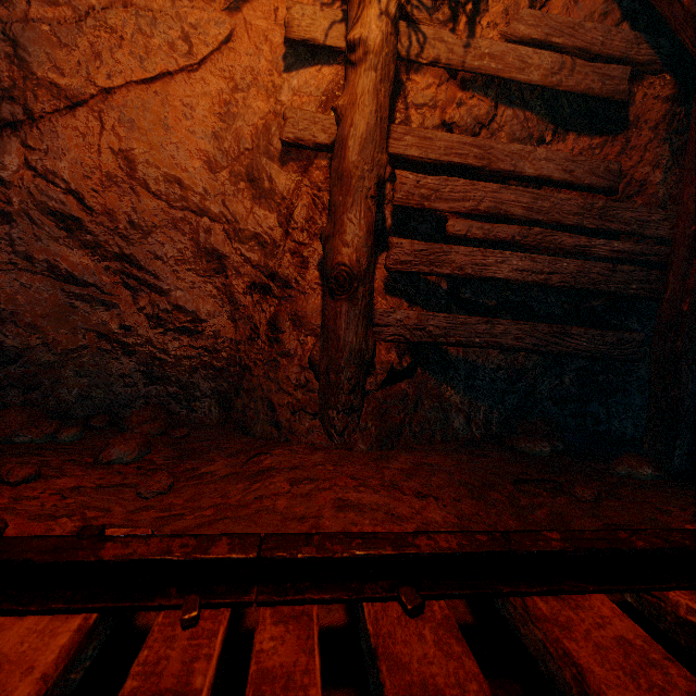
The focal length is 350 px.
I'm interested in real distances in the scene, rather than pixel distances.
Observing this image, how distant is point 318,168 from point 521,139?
1750mm

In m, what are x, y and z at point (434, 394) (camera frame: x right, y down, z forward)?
(0.72, 0.39, 2.91)

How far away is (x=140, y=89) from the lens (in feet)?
8.36

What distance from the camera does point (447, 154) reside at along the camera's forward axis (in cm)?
259

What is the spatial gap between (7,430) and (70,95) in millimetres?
2322

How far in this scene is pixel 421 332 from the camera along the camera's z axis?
8.71 ft

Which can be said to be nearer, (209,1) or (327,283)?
(327,283)

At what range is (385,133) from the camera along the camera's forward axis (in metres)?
2.28

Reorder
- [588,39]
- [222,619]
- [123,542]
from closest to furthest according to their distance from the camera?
[222,619] → [123,542] → [588,39]

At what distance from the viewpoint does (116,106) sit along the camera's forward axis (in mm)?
2486

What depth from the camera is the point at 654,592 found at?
918 mm

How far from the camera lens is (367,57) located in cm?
214

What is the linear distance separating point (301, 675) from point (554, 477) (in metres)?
2.18

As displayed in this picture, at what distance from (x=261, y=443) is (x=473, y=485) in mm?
1371

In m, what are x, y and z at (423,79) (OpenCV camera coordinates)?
(0.57, -2.03, 2.64)

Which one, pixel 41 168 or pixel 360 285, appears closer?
pixel 360 285

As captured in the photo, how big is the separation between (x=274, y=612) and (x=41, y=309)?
301 centimetres

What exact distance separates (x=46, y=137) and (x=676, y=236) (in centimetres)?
478

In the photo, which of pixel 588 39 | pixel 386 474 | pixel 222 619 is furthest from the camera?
pixel 588 39

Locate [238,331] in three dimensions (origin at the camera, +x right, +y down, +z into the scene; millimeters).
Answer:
(-890, -137, 2834)

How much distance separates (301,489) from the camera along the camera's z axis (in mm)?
1704

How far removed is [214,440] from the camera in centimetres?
245

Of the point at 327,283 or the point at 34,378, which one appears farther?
the point at 34,378
